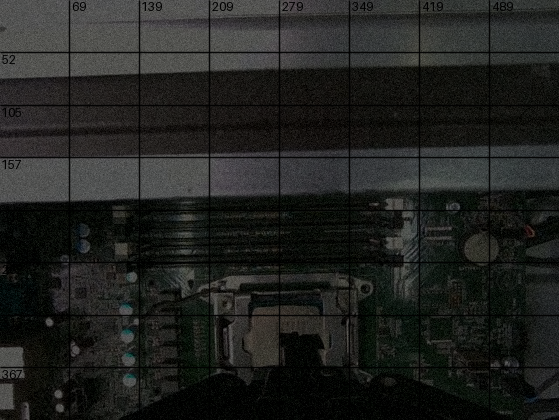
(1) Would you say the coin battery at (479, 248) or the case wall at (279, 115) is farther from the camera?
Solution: The coin battery
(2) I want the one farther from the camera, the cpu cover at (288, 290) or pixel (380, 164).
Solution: The cpu cover at (288, 290)
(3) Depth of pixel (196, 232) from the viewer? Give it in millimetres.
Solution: 201 mm
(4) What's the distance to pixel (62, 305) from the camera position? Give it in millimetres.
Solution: 204 mm
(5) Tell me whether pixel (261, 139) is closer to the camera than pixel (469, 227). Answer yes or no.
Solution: Yes
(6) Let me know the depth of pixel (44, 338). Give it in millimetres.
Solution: 194 mm
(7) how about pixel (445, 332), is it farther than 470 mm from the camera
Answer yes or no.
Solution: No
